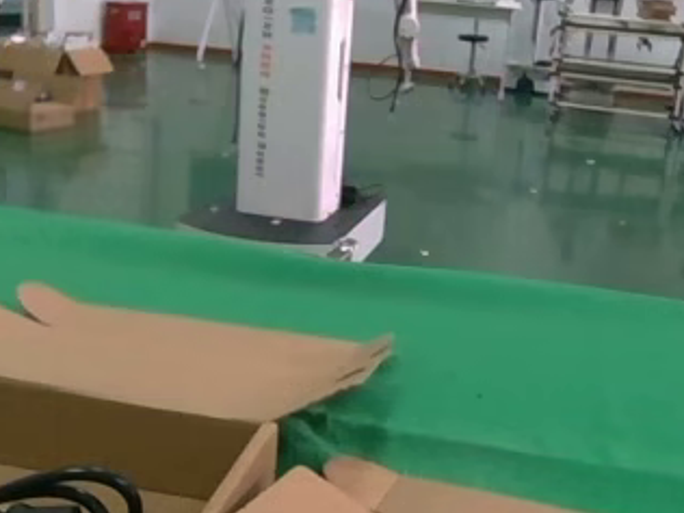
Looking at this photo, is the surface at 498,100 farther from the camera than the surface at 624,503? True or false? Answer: true
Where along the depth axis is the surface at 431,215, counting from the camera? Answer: 3.73 metres
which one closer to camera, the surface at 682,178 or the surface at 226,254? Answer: the surface at 226,254
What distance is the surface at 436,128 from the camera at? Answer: 5.33 metres
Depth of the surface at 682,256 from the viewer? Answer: 3.38 metres
